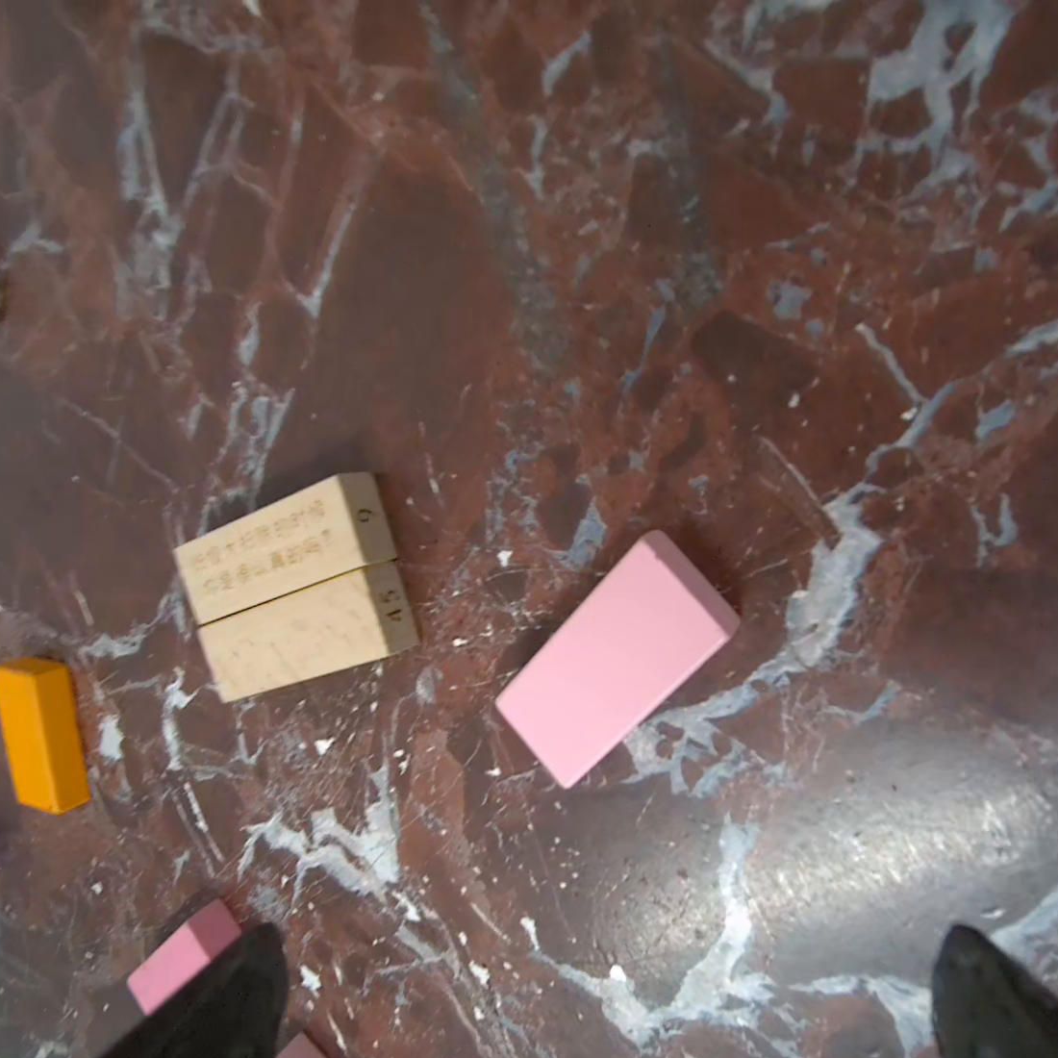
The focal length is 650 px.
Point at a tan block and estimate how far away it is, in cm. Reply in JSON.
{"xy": [314, 535], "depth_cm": 18.6}
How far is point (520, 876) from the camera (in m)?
0.199
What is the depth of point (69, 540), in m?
0.255
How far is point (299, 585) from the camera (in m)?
0.192
